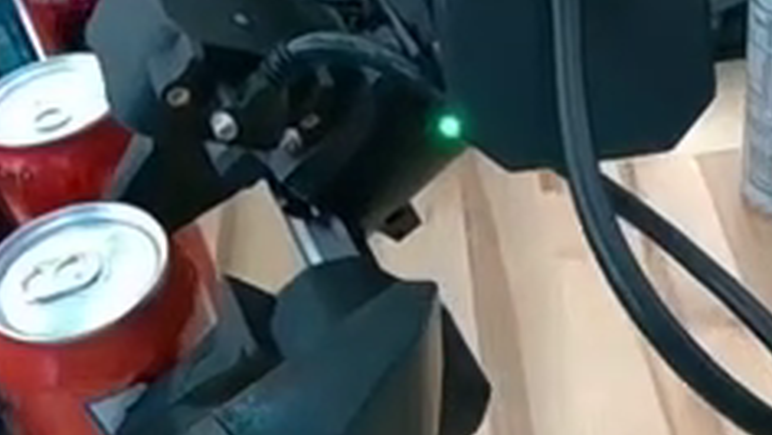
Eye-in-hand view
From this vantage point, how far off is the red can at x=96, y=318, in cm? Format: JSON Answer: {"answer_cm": 29.8}
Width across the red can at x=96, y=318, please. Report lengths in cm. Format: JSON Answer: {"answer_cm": 6.2}
